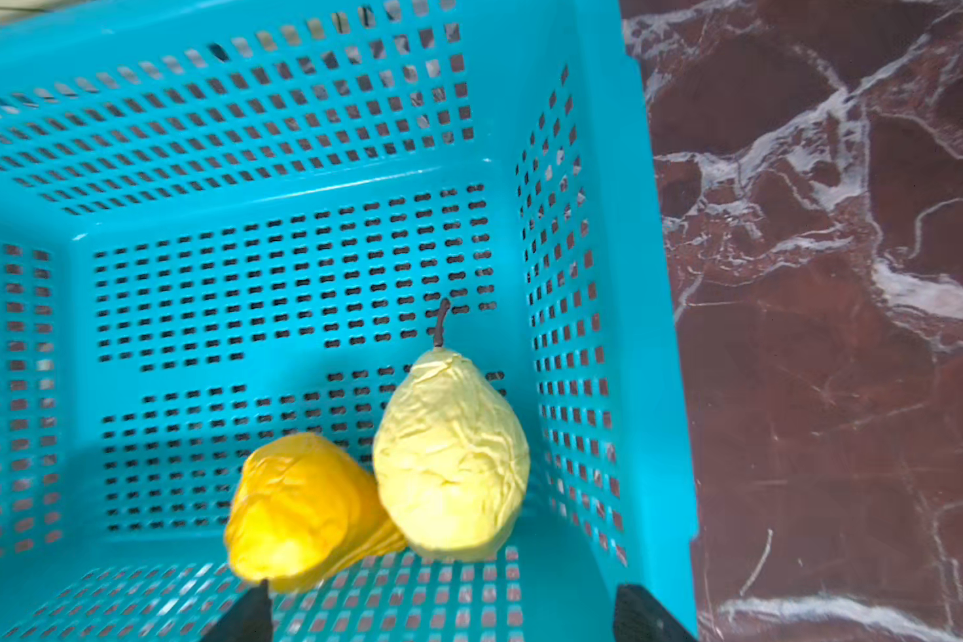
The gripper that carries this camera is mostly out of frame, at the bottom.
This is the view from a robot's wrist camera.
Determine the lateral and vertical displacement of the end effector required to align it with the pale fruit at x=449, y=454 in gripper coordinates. right by 0.2 cm and down by 2.5 cm
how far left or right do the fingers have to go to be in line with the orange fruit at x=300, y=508 left by 6.1 cm
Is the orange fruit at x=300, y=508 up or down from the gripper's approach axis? down
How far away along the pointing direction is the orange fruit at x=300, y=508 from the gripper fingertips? 7.9 cm
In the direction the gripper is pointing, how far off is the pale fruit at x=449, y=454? 8.2 cm
